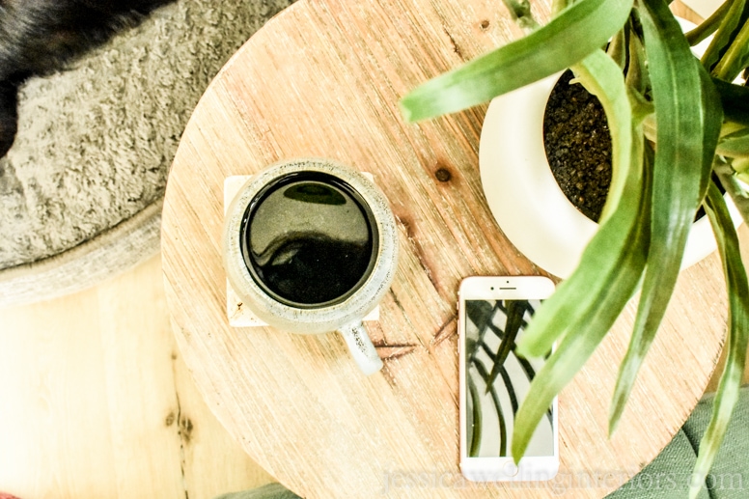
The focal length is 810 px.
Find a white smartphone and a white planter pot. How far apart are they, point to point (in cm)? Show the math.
White smartphone: at (500, 380), depth: about 58.1 cm
White planter pot: at (540, 190), depth: about 47.1 cm
Difference in the image plane: about 12.9 cm
Depth difference = 58.1 - 47.1 = 11.0 cm
Distance = sqrt(difference in the image plane^2 + depth difference^2) = sqrt(12.9^2 + 11.0^2) = 17.0 cm
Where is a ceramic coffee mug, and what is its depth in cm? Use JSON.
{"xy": [312, 251], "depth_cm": 48.9}
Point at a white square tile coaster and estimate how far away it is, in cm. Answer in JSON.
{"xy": [232, 296], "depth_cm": 56.1}
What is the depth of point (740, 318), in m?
0.392
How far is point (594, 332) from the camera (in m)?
0.341
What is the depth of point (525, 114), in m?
0.478
